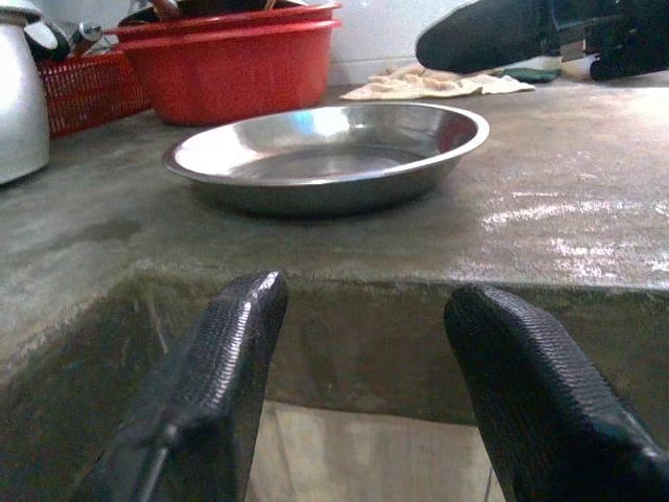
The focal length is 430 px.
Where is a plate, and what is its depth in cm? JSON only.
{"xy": [329, 157], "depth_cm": 30.2}
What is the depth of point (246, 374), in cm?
6.6
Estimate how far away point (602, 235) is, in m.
0.177
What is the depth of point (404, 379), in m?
0.182
